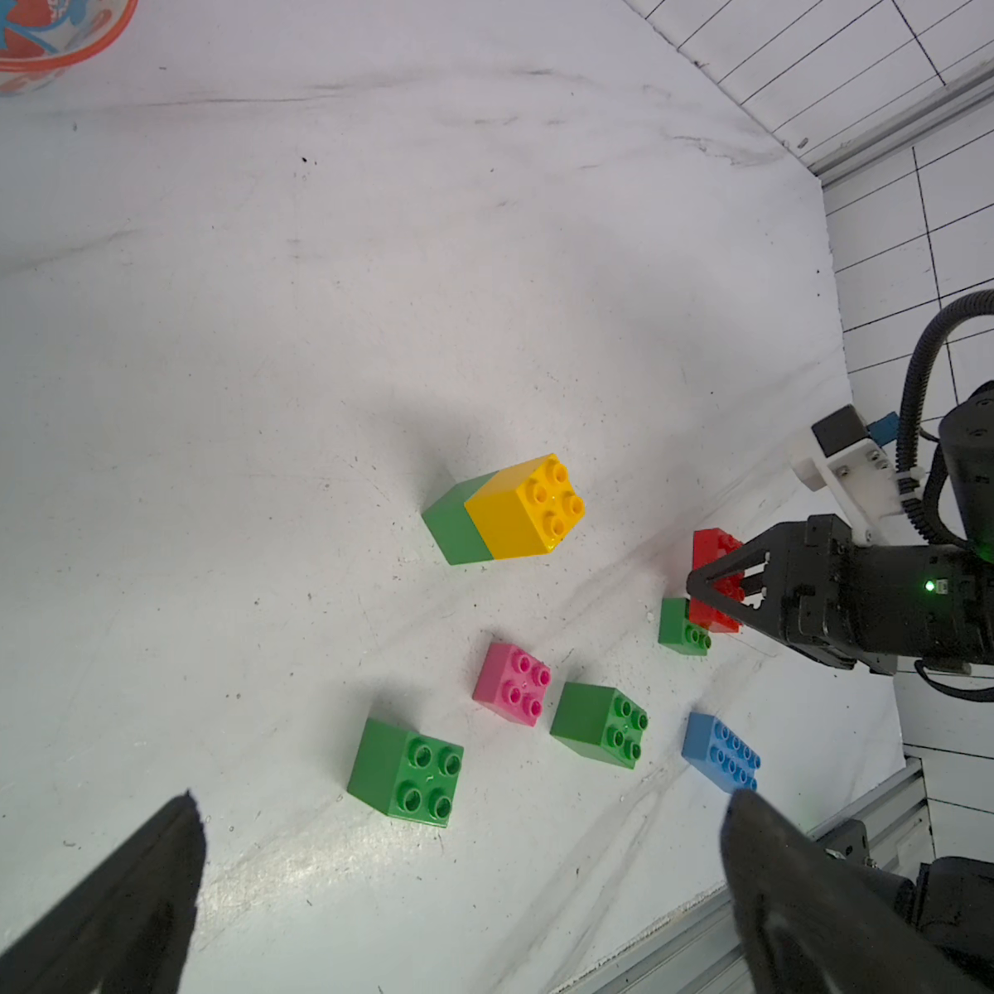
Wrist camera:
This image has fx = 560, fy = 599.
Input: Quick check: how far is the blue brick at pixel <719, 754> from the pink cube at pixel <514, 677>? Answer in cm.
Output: 19.9
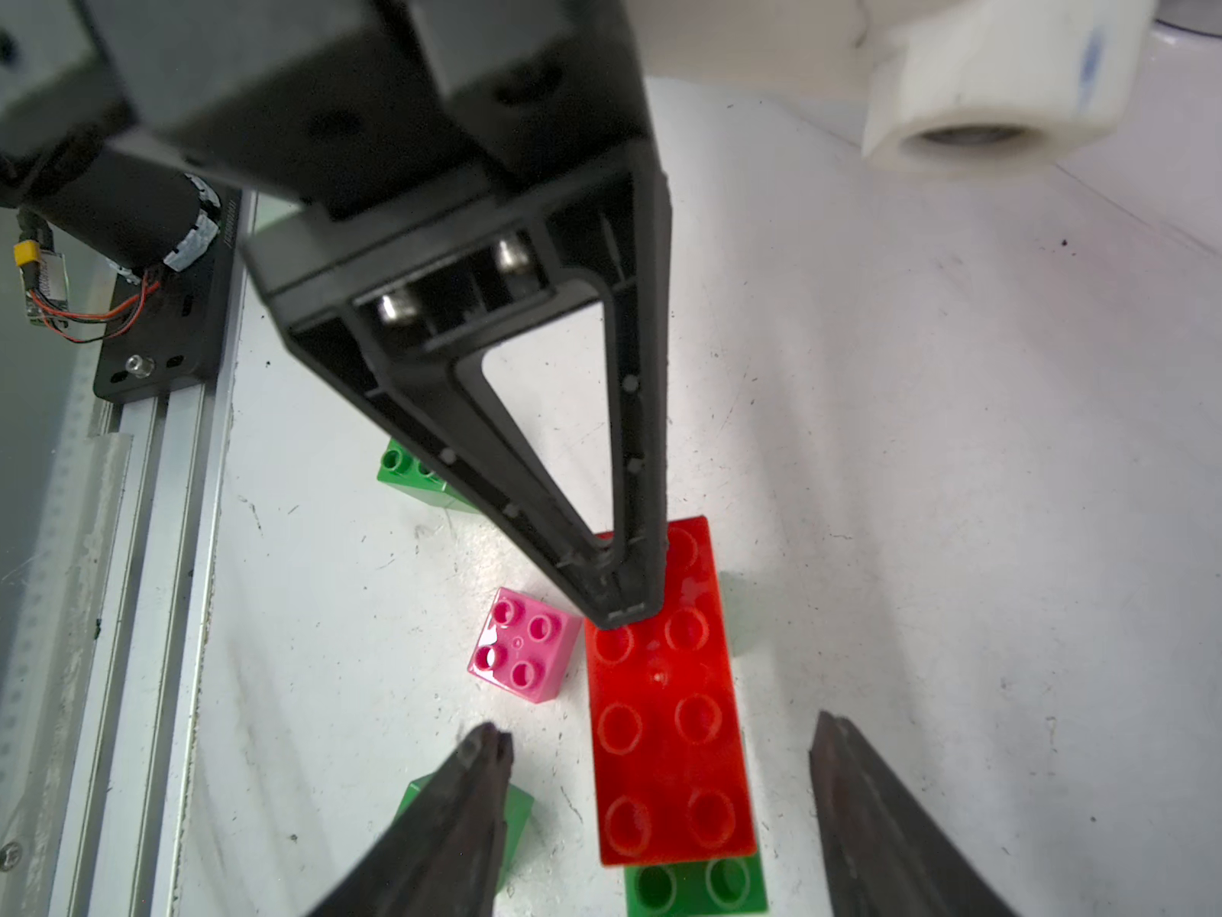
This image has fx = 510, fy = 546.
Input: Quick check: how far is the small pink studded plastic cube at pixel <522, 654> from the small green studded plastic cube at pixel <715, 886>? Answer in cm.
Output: 11.1
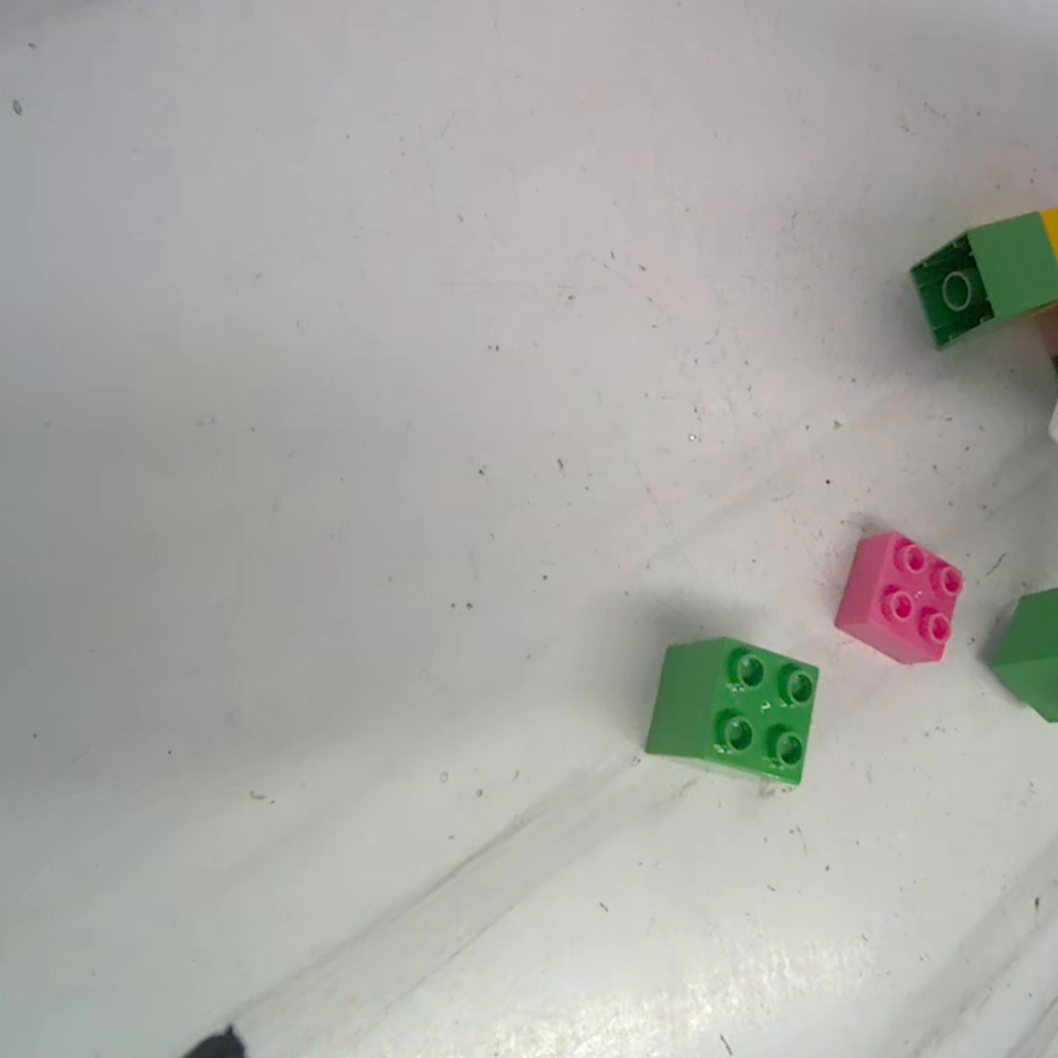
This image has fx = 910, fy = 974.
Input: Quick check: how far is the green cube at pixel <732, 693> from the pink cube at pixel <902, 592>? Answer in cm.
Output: 7.9
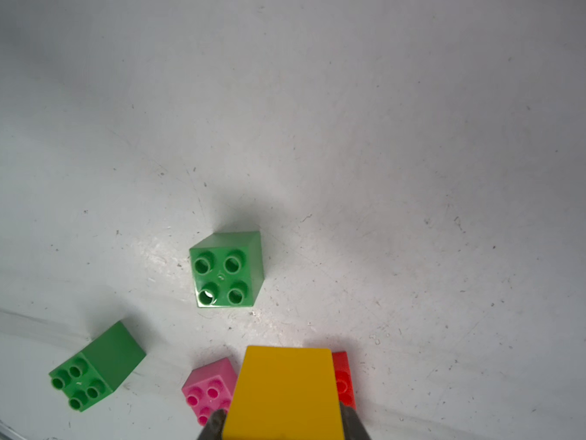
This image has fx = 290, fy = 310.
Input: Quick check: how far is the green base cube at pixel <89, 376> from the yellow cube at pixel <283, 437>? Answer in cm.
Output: 16.0
